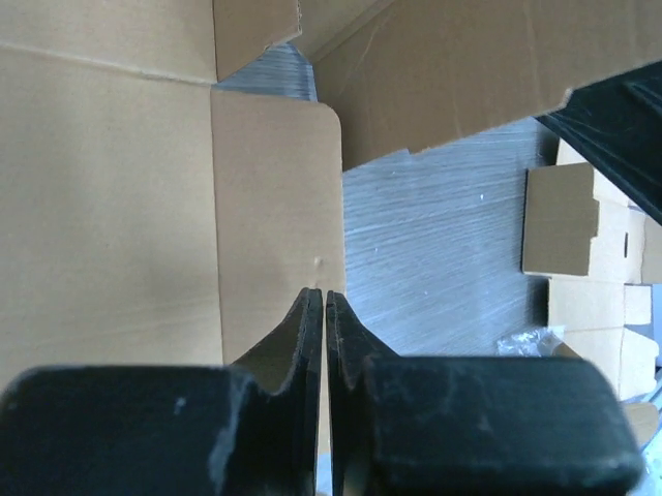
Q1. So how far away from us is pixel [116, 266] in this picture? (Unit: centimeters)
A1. Seen from the camera, pixel [116, 266] lies at a depth of 15.9 centimeters.

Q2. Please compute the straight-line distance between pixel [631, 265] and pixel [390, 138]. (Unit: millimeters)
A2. As the crow flies, pixel [631, 265] to pixel [390, 138] is 453 millimeters.

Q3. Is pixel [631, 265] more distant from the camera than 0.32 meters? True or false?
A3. true

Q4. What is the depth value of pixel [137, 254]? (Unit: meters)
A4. Pixel [137, 254] sits 0.164 meters from the camera.

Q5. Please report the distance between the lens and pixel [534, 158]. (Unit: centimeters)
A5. From the viewpoint of this photo, pixel [534, 158] is 34.4 centimeters away.

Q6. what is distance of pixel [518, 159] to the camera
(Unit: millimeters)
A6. Relative to the camera, pixel [518, 159] sits at a depth of 330 millimeters.

